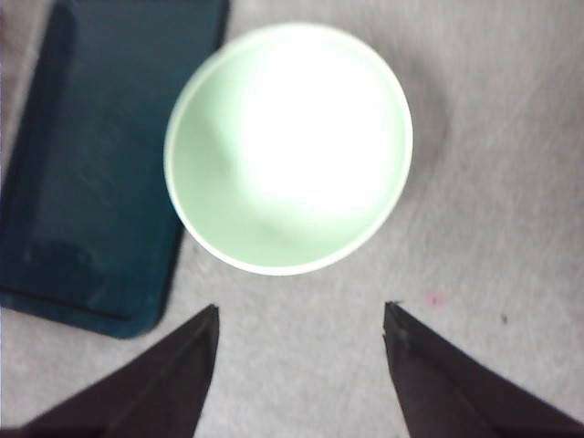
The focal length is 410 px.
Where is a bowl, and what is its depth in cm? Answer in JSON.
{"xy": [286, 145], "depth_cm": 27.9}
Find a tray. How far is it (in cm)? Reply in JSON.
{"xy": [100, 155], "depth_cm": 30.7}
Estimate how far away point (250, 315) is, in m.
0.268
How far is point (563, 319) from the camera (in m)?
0.223
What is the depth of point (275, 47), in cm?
23.9
